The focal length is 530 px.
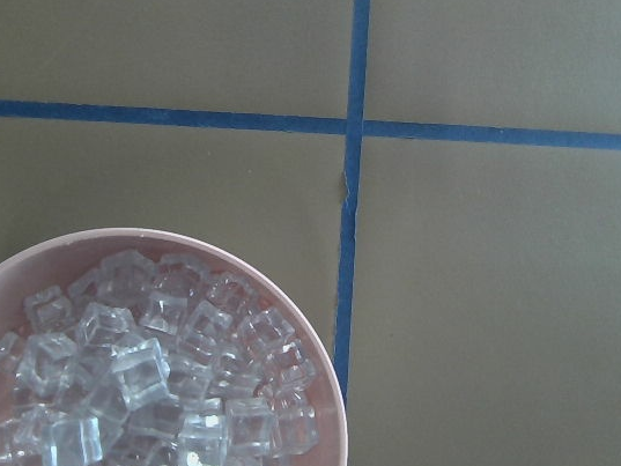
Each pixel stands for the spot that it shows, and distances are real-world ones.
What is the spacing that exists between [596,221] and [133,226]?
0.970 ft

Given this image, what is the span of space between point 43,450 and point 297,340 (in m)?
0.131

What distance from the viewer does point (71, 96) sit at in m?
0.326

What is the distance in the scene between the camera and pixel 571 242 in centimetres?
34.9

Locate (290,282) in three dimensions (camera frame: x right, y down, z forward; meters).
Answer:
(-0.013, 0.032, 0.340)

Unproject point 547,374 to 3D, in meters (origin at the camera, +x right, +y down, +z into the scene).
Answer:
(0.155, 0.092, 0.353)

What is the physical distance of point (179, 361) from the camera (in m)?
0.284

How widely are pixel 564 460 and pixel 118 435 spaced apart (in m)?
0.282

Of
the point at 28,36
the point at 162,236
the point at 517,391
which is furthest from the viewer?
the point at 517,391

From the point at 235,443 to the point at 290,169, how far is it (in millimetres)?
162

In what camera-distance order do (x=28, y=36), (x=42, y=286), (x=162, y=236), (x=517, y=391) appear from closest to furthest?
(x=162, y=236) → (x=42, y=286) → (x=28, y=36) → (x=517, y=391)

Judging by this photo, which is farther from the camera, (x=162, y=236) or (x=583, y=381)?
(x=583, y=381)

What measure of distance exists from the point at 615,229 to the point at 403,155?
0.148 meters

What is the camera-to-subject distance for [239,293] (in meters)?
0.291

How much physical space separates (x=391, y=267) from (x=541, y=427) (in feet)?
0.477

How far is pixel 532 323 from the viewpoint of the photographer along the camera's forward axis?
350 millimetres

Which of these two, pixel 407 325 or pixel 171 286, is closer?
pixel 171 286

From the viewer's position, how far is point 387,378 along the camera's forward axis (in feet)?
1.139

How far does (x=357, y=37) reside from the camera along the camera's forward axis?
33.2cm

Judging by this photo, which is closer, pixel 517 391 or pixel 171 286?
pixel 171 286

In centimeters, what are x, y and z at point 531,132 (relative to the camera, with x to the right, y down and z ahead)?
(14.1, -6.4, 34.3)

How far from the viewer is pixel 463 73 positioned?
338 mm

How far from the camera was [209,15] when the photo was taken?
327mm
